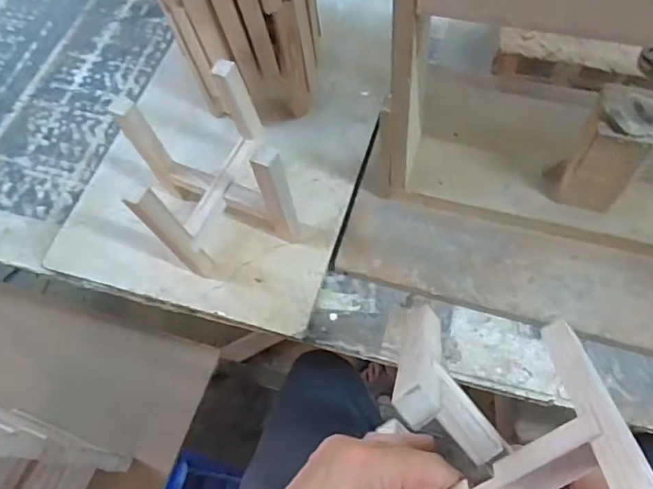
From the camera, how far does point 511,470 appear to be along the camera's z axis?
0.28 m

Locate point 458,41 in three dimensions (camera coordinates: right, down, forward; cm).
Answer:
(17.3, -26.5, 68.0)

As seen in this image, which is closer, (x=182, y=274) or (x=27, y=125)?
(x=182, y=274)

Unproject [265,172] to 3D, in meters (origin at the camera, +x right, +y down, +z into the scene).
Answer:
(-0.050, -0.060, 0.441)

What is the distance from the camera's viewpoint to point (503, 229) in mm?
538

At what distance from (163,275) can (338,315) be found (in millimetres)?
186

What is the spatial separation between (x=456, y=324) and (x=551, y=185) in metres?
0.17

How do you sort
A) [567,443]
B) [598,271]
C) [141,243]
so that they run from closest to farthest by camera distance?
[567,443], [598,271], [141,243]

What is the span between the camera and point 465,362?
0.50 meters

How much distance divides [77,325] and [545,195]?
25.69 inches

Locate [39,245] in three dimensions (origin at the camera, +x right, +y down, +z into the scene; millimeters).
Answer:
(-315, 1, 594)

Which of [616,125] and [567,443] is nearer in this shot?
[567,443]

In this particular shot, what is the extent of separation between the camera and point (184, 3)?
48.3 cm

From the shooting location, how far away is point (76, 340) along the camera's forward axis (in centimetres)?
76.8

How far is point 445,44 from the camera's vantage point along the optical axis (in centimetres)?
67.8

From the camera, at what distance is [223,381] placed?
3.795 ft

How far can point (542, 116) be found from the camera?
57.7 cm

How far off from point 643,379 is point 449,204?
248 millimetres

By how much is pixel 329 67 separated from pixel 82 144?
1.049ft

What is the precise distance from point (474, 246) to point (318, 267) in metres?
0.16

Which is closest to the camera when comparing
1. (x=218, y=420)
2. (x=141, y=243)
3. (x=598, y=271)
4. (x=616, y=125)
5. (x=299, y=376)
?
(x=616, y=125)

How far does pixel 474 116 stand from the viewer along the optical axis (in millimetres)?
594

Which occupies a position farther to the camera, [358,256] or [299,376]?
[299,376]
